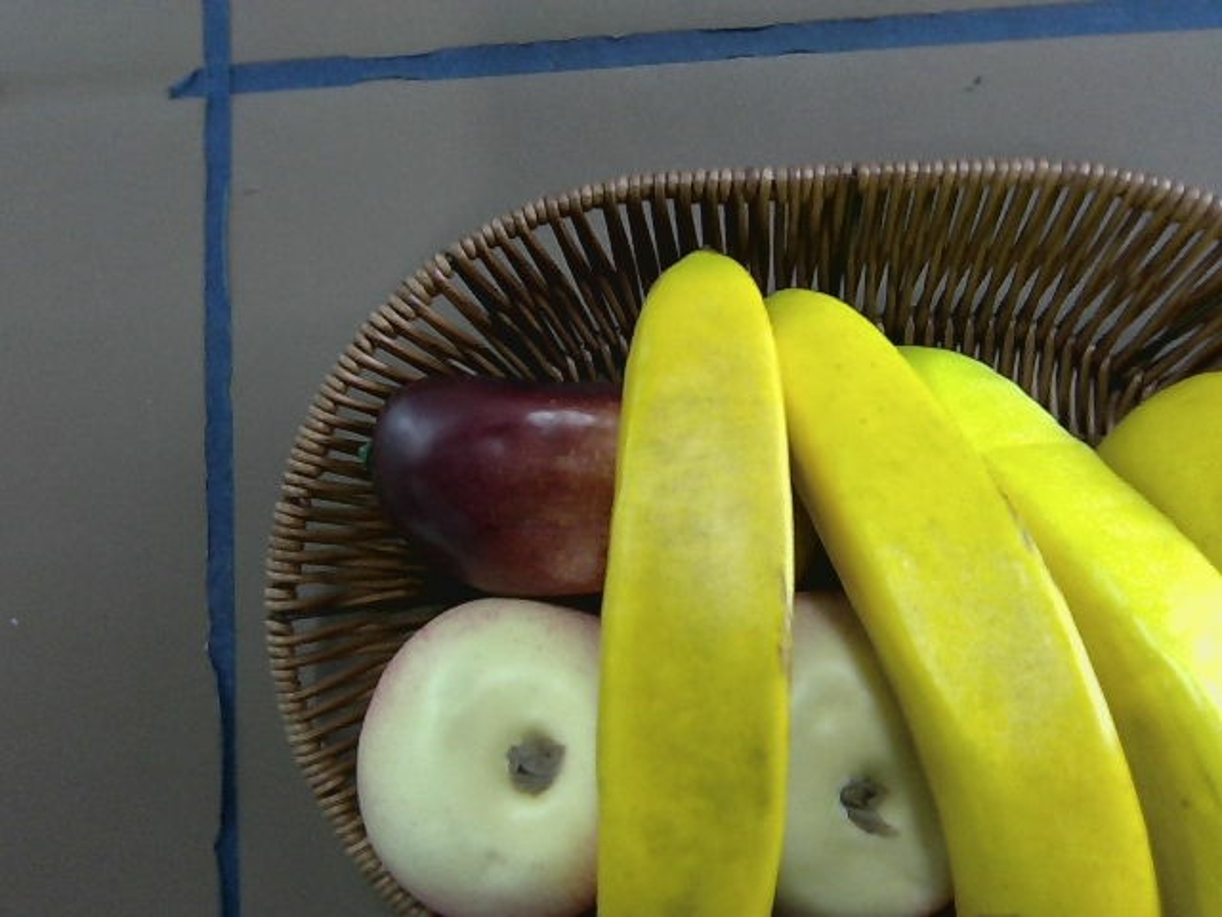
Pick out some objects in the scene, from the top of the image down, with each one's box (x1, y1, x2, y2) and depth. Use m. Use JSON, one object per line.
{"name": "brown wicker basket", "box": [265, 160, 1222, 915], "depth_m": 0.242}
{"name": "yellow banana", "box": [598, 252, 792, 917], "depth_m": 0.172}
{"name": "yellow banana", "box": [769, 290, 1159, 917], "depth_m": 0.163}
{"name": "yellow banana", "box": [901, 348, 1222, 917], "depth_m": 0.176}
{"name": "yellow banana", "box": [1098, 371, 1222, 569], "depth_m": 0.204}
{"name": "purple eggplant", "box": [369, 376, 621, 596], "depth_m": 0.219}
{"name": "pale apple", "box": [775, 590, 951, 917], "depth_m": 0.195}
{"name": "pale apple", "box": [357, 598, 600, 917], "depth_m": 0.204}

